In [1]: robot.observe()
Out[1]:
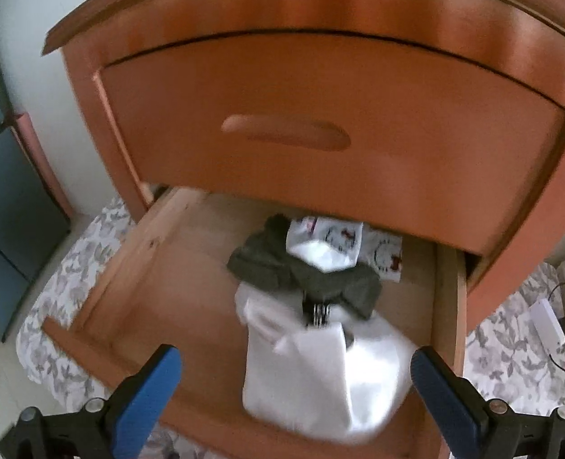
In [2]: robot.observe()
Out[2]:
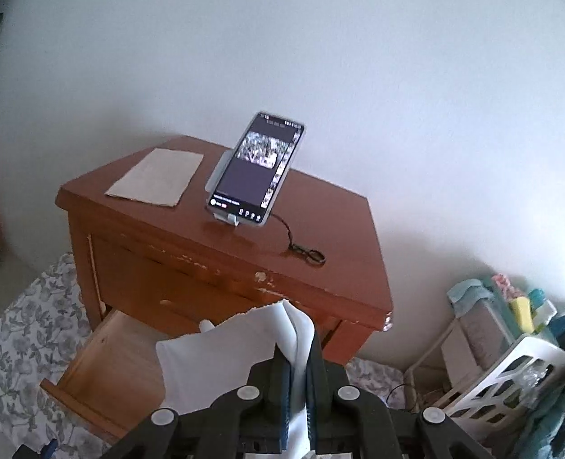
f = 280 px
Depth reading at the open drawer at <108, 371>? 15.4 inches
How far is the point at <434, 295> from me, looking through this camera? 27.8 inches
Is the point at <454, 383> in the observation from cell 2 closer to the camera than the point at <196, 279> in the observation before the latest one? no
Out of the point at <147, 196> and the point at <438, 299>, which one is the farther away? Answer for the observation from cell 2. the point at <438, 299>
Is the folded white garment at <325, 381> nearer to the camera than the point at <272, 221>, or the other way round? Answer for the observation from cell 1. the folded white garment at <325, 381>
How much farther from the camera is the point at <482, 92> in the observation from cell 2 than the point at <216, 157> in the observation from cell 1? 9.1 inches
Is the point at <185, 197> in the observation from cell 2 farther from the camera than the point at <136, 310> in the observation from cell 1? yes
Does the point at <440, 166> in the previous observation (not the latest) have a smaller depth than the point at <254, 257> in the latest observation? yes
